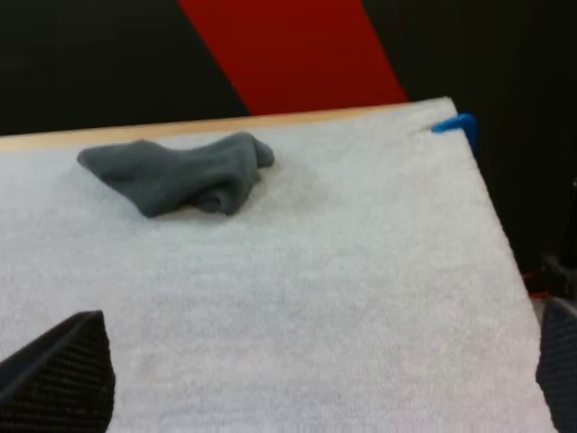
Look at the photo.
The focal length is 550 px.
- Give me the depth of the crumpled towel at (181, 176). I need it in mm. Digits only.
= 584
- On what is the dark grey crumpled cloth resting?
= It is resting on a white cloth that covers the table.
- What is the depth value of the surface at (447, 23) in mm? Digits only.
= 930
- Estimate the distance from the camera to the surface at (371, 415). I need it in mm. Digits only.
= 388
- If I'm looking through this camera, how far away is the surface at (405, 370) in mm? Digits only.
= 413
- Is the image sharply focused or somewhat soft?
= The image is somewhat soft and lacks fine detail.
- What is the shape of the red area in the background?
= A slanted band
